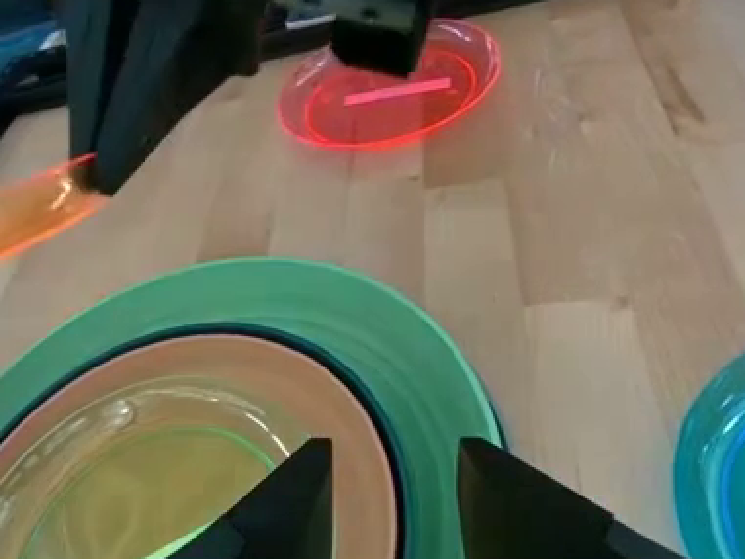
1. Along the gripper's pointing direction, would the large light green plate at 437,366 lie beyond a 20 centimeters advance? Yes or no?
No
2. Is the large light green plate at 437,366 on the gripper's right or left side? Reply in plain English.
To reach the large light green plate at 437,366, the hand has to go right.
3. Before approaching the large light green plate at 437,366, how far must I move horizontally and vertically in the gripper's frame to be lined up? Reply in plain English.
The in-plane displacement from the gripper axis to the large light green plate at 437,366 amounts to 2.9 centimeters right and 3.4 centimeters down.
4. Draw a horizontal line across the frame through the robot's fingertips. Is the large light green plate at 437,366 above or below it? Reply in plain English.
The large light green plate at 437,366 appears above the robot's fingertips in the frame.
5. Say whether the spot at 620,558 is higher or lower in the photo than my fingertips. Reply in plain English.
In the photo, the spot at 620,558 appears lower than the fingertips.
